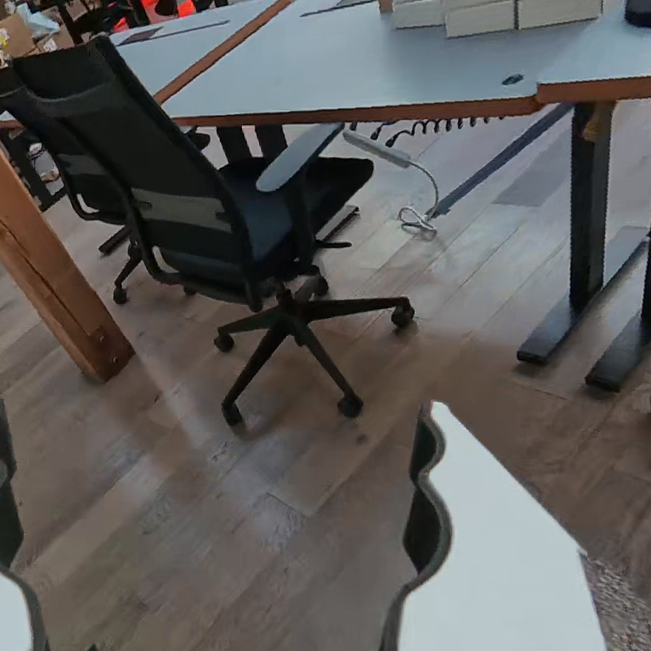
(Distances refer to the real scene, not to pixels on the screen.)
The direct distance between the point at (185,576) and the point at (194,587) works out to 0.05 m.
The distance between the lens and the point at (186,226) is 1.55 m.
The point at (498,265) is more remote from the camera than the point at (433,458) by 2.02 m.
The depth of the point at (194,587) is 1.42 m.
